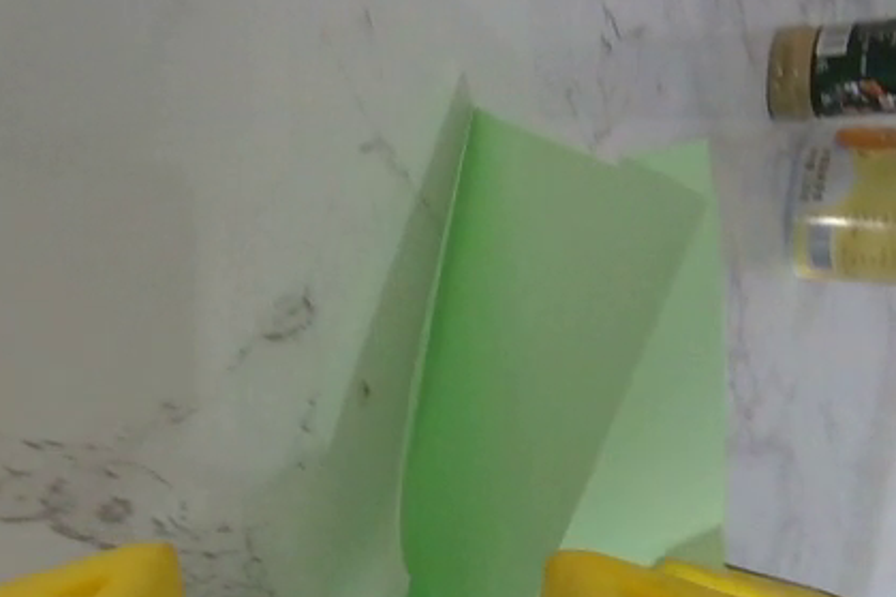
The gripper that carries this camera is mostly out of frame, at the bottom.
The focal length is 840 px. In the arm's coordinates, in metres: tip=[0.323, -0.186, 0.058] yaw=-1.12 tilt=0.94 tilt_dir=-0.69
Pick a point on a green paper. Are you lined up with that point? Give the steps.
Green paper: pixel (497, 388)
Where the gripper would land if lowered vertically: (117, 493)
Error right in the image ≈ 0.072 m
Error up in the image ≈ 0.006 m
Image right, in the arm's axes = (cos(yaw), sin(yaw)) = (cos(-1.12), sin(-1.12)) = (0.436, -0.900)
Image up, in the arm's axes = (-sin(yaw), cos(yaw)) = (0.900, 0.436)
Move = error right × image right + error up × image up = 0.072 × (0.436, -0.900) + 0.006 × (0.900, 0.436) = (0.037, -0.062) m
Goal = tip + move = (0.323, -0.186) + (0.037, -0.062) = (0.360, -0.248) m
Length of the move = √(0.037² + (-0.062)²) = 0.072 m
Lined up (within 0.02 m)? 0.072 ≥ 0.02, so no
